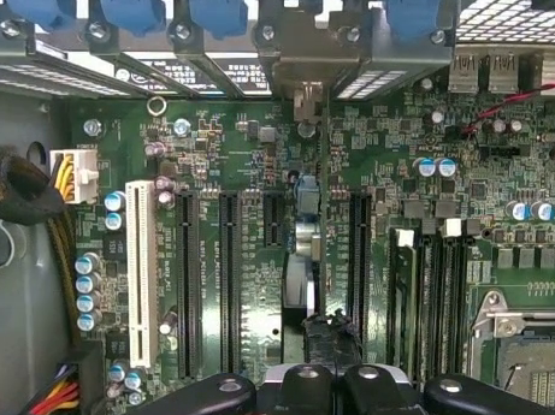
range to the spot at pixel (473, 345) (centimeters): 23.1
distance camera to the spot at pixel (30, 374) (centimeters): 21.0
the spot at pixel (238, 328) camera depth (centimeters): 23.4
